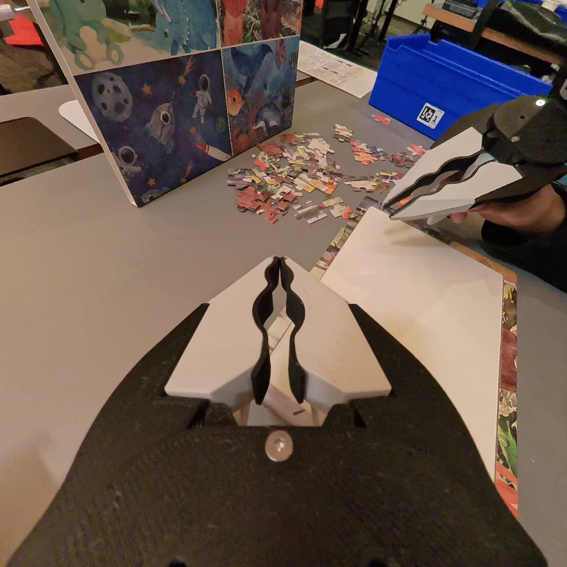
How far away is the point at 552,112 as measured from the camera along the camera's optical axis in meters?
0.200

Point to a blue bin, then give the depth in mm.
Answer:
(445, 76), 416 mm

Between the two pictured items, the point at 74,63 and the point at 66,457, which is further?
the point at 74,63

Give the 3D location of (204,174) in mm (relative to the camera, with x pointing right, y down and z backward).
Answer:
(-101, -139, -305)

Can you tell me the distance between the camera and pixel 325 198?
1.061 feet

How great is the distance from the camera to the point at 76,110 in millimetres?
325

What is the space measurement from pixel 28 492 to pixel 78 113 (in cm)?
41.6

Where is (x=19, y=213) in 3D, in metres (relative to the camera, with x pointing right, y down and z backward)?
(-0.252, -0.066, -0.226)

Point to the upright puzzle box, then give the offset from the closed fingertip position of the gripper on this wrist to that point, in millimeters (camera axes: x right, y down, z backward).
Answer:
[184, 107], offset (-102, -166, -91)

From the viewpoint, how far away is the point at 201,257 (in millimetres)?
237

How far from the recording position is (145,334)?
189 millimetres

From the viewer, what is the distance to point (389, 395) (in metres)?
0.064

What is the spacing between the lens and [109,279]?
0.680 feet

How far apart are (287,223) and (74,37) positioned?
0.696 feet

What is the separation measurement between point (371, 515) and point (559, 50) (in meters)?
1.912

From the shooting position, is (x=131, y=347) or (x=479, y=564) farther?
(x=131, y=347)

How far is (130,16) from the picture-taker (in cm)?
17.8

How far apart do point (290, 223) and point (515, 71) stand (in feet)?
2.025

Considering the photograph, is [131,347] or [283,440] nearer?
[283,440]
